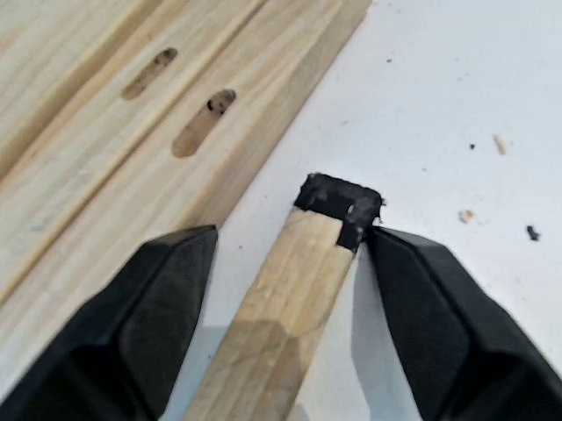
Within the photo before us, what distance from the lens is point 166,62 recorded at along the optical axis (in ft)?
0.395

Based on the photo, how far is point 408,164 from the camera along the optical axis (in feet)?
0.362

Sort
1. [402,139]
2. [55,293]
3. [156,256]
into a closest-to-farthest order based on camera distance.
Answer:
[156,256]
[55,293]
[402,139]

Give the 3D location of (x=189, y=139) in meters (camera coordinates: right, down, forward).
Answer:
(-0.036, -0.032, 0.100)

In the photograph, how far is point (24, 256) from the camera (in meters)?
0.094

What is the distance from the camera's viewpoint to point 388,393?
81 millimetres

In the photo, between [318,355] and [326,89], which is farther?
[326,89]

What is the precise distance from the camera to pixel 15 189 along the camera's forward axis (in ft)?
0.347

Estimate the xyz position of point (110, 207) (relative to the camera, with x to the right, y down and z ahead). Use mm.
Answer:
(-62, -6, 96)

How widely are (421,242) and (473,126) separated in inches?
2.90

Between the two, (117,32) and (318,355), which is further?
(117,32)

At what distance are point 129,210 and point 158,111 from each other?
0.043 metres

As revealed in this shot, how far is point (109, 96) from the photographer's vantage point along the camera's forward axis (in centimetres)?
11.5

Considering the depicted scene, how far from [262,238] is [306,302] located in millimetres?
33

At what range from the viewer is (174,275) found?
7.1cm

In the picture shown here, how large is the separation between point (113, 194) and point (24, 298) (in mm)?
45

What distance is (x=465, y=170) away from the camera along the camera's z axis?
4.14 inches
